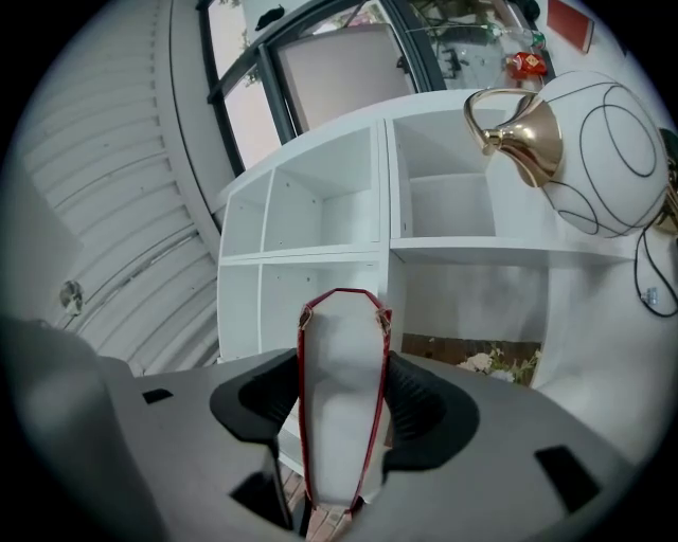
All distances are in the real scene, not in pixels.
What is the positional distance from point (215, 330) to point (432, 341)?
1.604 metres

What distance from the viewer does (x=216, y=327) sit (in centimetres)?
108.0

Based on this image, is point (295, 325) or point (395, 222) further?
point (295, 325)

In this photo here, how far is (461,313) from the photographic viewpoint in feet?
2.440

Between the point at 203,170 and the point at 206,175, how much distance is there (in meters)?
0.045

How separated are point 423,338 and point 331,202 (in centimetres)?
95.8

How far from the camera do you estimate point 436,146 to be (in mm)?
302

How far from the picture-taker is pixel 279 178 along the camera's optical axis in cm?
44.5

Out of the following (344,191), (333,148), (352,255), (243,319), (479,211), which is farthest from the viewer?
(243,319)

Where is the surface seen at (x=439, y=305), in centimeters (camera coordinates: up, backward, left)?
(-19.2, -78.9, -53.4)

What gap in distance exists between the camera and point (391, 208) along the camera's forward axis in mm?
250

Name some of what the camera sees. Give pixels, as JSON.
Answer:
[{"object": "book", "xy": [342, 398]}, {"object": "gold bell", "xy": [523, 138]}]

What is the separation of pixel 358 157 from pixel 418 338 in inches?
40.68

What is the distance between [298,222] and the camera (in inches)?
20.81

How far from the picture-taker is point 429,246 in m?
0.218

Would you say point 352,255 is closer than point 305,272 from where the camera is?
Yes

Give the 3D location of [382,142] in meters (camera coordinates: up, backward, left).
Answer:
(0.256, -0.265, -0.083)

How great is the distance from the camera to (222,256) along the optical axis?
57.9cm
